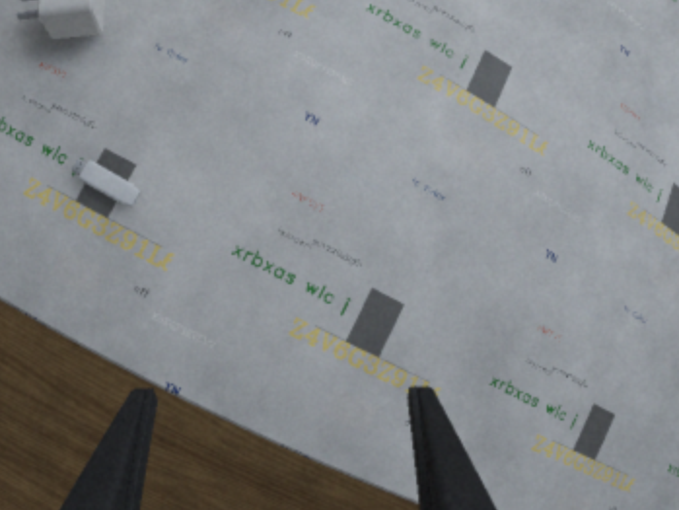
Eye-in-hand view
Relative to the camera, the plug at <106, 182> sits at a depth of 0.309 m.
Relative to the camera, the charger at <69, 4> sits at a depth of 0.281 m.
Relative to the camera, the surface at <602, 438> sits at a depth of 0.365 m.
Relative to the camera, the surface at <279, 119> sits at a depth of 0.337 m.
